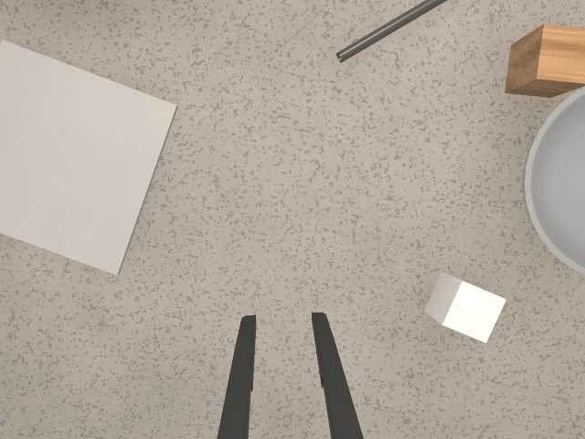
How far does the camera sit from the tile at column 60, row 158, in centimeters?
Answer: 20.3 cm
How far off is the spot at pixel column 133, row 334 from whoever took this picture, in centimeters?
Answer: 21.4 cm
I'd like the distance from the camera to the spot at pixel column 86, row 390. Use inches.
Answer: 8.4 in
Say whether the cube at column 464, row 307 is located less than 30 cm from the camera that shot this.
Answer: Yes
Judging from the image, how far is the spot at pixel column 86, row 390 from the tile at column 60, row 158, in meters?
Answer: 0.131 m
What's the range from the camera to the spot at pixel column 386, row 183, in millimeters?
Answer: 215 mm
